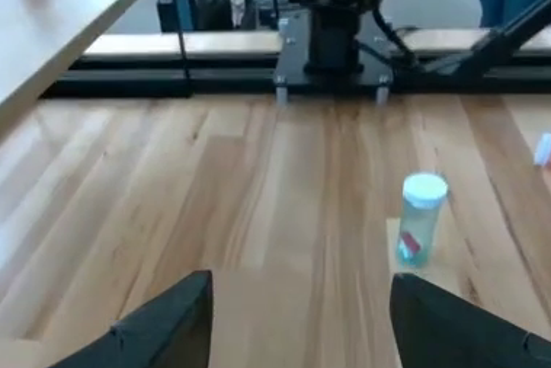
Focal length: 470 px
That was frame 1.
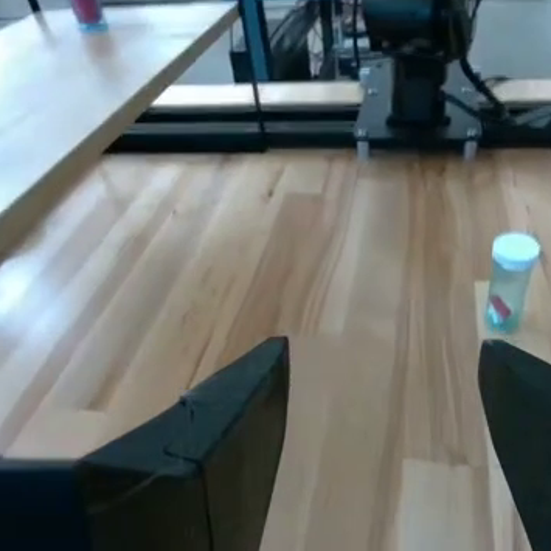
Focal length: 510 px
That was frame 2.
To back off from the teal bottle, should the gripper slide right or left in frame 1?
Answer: left
